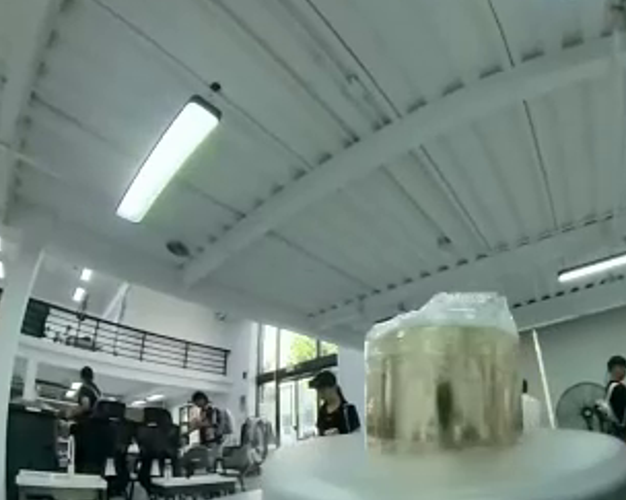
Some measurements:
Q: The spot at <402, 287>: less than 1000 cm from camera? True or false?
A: True
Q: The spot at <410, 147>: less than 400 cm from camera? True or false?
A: True
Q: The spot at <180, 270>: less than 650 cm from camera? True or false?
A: True
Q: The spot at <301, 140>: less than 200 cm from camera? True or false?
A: False
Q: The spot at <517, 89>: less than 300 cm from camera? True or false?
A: True
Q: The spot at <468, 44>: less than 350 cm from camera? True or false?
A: True
